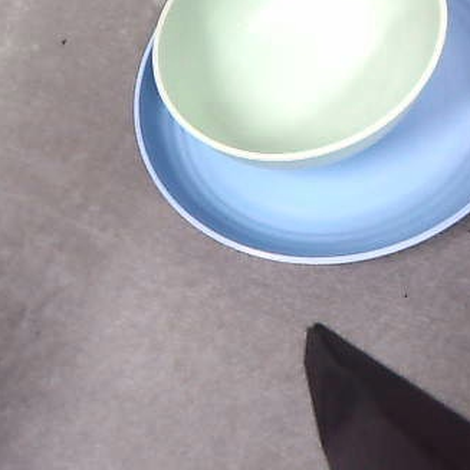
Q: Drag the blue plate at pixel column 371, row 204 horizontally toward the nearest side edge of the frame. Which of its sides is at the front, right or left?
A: right
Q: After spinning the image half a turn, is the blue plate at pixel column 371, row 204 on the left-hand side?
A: yes
